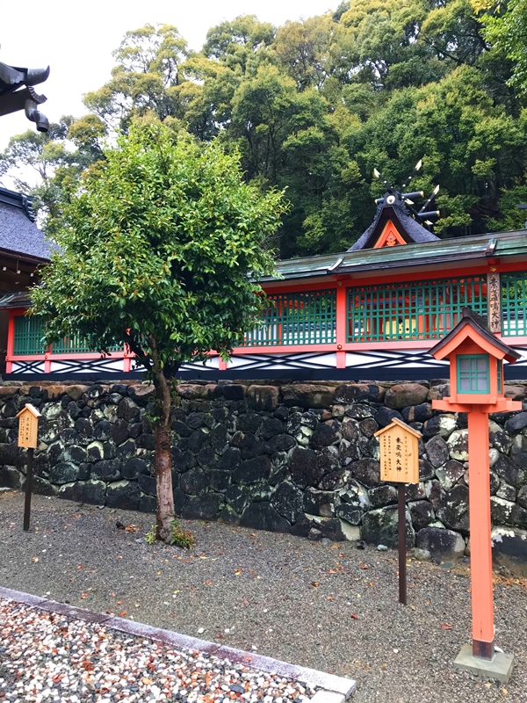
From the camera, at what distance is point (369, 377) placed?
22.1ft

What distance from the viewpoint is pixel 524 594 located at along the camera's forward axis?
5086 millimetres

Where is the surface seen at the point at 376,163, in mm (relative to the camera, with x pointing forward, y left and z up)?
(21938, -5142, 8583)

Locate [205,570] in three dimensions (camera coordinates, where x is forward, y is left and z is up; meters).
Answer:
(5.61, 0.68, -2.55)

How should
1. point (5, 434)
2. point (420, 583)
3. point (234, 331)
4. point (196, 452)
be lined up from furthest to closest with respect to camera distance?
point (5, 434), point (196, 452), point (234, 331), point (420, 583)

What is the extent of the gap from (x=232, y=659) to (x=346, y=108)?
85.4 feet

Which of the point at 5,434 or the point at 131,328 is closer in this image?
the point at 131,328

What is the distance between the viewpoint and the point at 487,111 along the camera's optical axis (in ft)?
66.1

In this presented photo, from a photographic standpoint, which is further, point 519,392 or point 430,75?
point 430,75

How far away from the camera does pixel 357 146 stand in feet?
75.2

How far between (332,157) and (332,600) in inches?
858

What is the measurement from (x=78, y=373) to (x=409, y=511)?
678 centimetres

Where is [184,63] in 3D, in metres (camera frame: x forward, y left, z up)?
(29.12, 4.81, 17.40)

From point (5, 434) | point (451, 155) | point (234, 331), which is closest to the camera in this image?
point (234, 331)

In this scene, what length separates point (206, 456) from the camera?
7684 mm

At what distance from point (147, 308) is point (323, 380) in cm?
283

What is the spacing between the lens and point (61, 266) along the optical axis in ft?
19.5

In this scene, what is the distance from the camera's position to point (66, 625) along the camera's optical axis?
4.27m

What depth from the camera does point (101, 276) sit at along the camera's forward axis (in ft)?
16.9

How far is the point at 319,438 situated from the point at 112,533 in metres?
3.29

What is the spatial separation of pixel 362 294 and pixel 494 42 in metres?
11.4

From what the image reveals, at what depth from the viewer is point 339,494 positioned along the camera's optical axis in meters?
6.59
